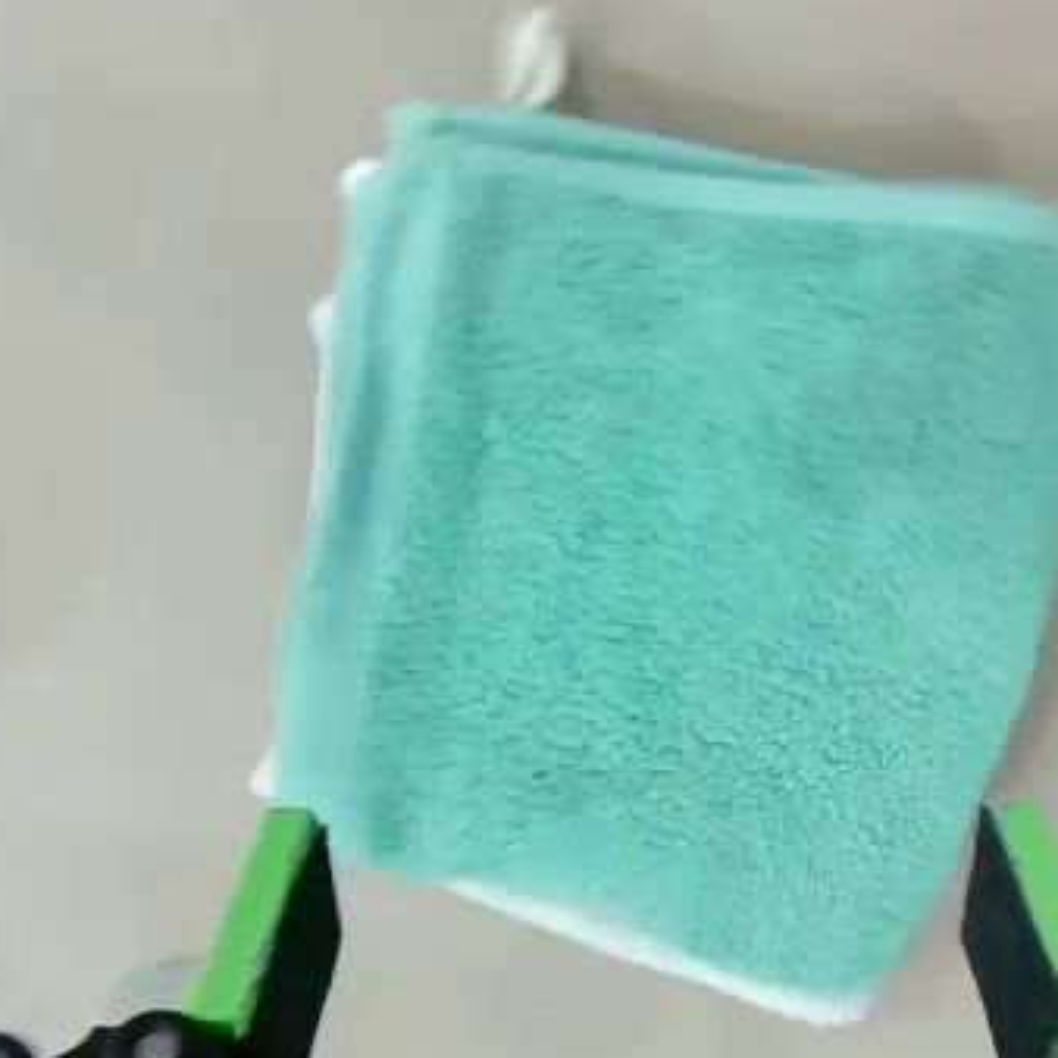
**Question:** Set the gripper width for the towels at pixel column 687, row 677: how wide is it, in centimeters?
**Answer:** Best guess: 17.4 cm.

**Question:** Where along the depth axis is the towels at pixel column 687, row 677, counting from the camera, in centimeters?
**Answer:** The depth is 25.7 cm.

